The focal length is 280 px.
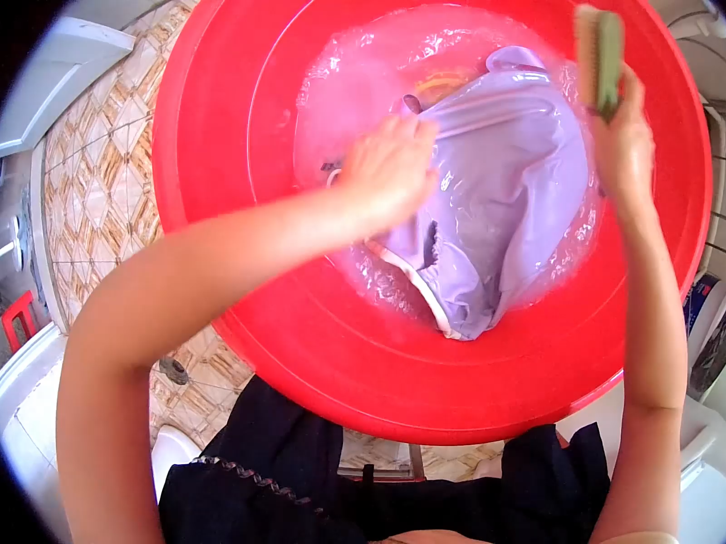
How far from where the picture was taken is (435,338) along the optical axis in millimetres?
379

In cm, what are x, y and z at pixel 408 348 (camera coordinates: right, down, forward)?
(5.8, 9.9, 35.0)

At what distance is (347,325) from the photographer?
1.094 feet

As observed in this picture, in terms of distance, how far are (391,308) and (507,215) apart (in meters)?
0.218

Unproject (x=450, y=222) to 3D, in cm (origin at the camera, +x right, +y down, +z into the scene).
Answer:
(11.7, -6.8, 36.2)

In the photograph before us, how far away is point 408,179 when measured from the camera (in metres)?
0.217

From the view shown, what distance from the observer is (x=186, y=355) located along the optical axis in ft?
1.768

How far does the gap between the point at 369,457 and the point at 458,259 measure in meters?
0.572

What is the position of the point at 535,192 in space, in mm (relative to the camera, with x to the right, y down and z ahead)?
(237, -114, 322)

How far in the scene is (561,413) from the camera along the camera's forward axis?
0.258 m

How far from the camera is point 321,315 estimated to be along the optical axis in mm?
316

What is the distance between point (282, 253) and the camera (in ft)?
0.655

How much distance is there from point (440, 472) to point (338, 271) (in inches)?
26.84

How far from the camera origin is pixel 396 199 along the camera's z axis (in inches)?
8.50

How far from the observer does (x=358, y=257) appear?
382mm

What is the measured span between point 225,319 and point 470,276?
0.308m
